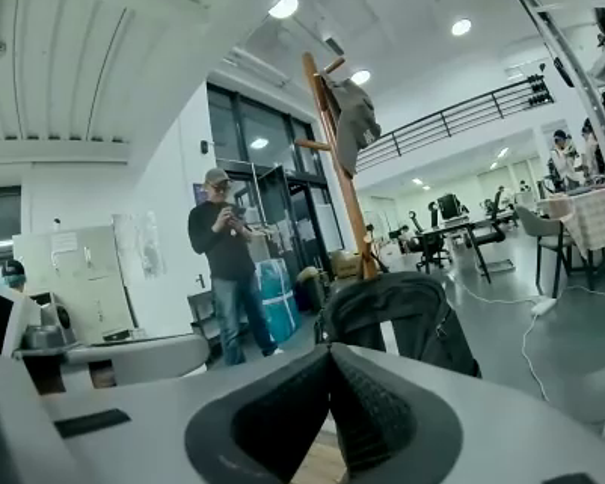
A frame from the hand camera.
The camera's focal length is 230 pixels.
**Question:** What is the distance between the camera and the spot at (202, 323)? Roughly is fine.
**Answer:** ~2.3 m

**Question:** farther from camera: the spot at (160, 321) or the spot at (346, 260)?
**Answer:** the spot at (346, 260)

**Question:** Estimate the camera's range to the spot at (447, 154). Roughly is fine.
**Answer:** ~4.8 m

**Question:** Depth of the spot at (288, 71) from the viewer? Roughly is fine.
**Answer:** ~4.4 m

**Question:** What's the z-distance of the spot at (418, 278) from the camera? Roughly is fine.
**Answer:** ~0.4 m

**Question:** Report the depth value at the spot at (281, 219). Roughly is fine.
**Answer:** ~4.0 m

**Question:** Using depth, how far is the spot at (202, 323) from the spot at (346, 260)? Roughly is fine.
**Answer:** ~3.5 m

**Question:** Next, the distance between the spot at (281, 219) and the spot at (447, 154). Roughly is fine.
**Answer:** ~4.4 m

